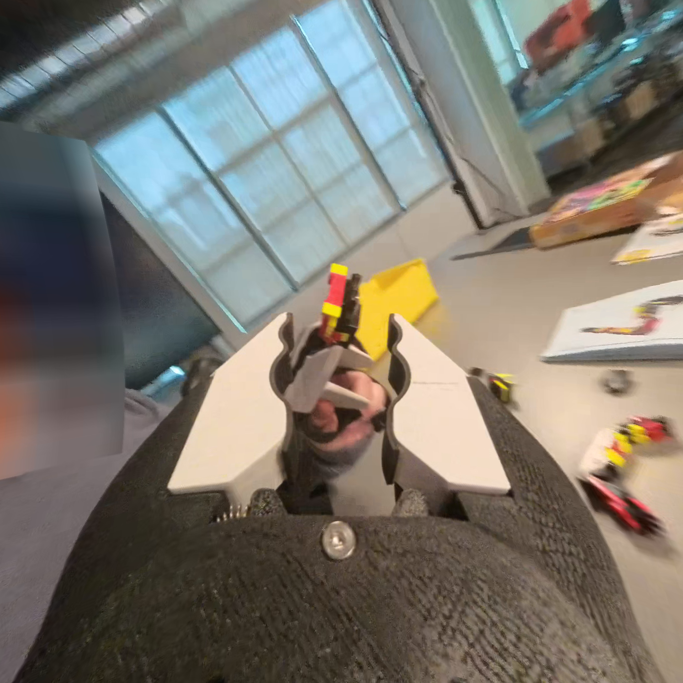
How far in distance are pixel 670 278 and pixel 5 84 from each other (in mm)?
3100

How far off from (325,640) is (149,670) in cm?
2.3

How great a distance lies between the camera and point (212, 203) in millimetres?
2819

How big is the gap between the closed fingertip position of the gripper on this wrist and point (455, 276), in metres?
0.663

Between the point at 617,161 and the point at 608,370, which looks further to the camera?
the point at 617,161

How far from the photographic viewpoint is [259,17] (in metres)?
2.559

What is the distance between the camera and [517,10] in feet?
10.558

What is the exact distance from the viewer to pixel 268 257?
118.77 inches

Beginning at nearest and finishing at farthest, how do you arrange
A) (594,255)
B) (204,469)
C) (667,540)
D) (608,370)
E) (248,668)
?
(248,668) < (204,469) < (667,540) < (608,370) < (594,255)

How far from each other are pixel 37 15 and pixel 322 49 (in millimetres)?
2181

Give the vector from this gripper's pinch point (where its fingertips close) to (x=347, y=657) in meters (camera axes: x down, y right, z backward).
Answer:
(0.056, 0.001, 0.115)

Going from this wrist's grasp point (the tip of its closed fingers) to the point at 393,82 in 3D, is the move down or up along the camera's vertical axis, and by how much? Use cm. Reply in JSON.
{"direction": "up", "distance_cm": 273.4}

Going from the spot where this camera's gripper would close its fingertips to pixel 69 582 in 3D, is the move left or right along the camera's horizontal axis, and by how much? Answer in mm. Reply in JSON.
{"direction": "left", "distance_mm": 46}

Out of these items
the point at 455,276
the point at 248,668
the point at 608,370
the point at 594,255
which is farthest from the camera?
the point at 455,276

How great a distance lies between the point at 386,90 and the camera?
303.7cm

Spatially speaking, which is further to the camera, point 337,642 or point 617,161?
point 617,161

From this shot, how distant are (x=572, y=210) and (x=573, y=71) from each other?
11.542 feet

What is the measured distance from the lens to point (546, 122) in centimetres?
315.3

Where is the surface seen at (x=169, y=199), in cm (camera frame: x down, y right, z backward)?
(-134.9, -163.7, -272.8)

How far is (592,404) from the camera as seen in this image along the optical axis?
0.253 metres

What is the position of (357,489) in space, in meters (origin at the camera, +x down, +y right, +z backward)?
(0.175, 0.019, -0.340)

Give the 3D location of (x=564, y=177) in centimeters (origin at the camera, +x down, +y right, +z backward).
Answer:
(-177.3, 241.6, -310.1)

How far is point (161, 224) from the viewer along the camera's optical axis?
9.007 ft

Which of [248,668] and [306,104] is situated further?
[306,104]

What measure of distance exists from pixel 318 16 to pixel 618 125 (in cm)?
321.4

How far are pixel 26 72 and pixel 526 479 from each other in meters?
3.033

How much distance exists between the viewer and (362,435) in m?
0.271
